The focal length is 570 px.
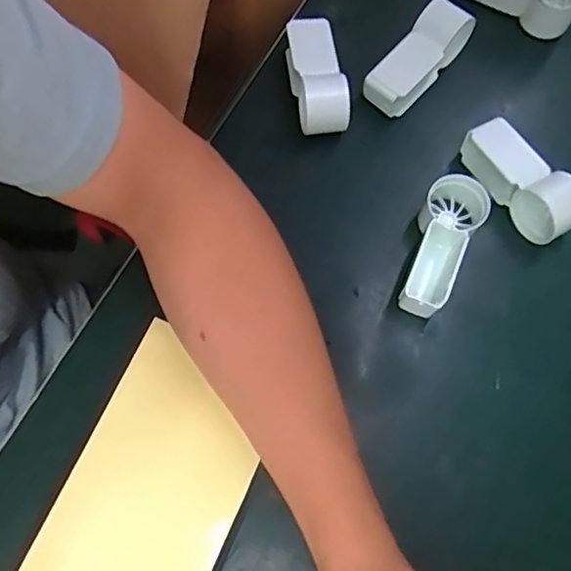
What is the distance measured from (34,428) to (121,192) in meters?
0.164

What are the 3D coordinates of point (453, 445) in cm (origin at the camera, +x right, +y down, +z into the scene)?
(10.7, 10.3, 36.2)

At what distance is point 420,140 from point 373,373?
18.0 cm

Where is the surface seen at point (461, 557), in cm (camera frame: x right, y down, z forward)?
(10.8, 16.7, 34.4)

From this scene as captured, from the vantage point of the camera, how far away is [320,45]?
16.33 inches

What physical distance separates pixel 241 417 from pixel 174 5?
25.0 centimetres

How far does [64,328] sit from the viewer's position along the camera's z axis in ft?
1.599

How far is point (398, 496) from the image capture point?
0.360 m

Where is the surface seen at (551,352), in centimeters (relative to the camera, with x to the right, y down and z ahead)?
(17.5, 4.4, 37.2)

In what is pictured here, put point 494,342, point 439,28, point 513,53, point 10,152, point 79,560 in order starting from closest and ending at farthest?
1. point 10,152
2. point 79,560
3. point 494,342
4. point 439,28
5. point 513,53

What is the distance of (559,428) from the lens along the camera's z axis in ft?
1.181

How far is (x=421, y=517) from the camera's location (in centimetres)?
35.4

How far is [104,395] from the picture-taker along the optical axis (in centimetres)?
37.1

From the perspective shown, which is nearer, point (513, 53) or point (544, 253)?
point (544, 253)

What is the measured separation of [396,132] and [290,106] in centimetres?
8.2

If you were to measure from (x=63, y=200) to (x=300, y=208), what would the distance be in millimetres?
163

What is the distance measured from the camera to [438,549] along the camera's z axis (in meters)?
0.347

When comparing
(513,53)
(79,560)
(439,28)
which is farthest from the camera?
(513,53)

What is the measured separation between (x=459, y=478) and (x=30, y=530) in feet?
0.873

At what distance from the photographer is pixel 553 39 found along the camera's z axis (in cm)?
45.9

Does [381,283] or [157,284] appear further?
[381,283]

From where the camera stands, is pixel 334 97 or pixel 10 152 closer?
pixel 10 152

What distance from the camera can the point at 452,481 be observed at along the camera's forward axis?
0.358 meters
